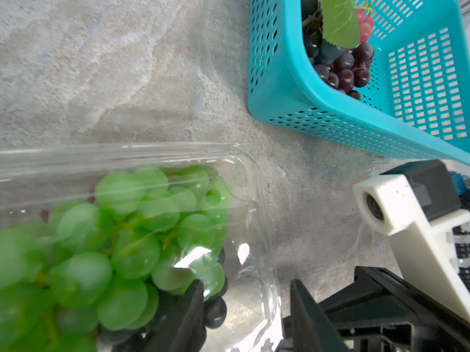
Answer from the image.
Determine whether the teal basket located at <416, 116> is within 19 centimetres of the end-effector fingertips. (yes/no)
no
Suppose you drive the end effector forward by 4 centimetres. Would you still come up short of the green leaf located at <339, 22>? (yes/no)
yes
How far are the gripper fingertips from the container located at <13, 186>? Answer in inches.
around 5.8 inches
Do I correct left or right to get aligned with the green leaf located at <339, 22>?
right
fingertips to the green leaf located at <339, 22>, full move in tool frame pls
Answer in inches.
2.5 inches right, 4.3 inches up, 4.3 inches forward
